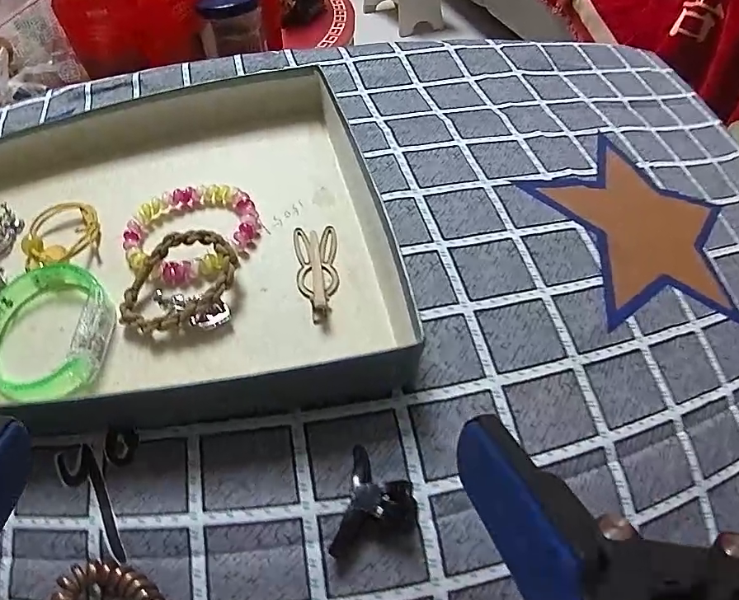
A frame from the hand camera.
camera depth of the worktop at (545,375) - 21.8 cm
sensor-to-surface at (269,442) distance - 19.6 cm
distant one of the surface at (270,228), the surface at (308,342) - The surface at (270,228)
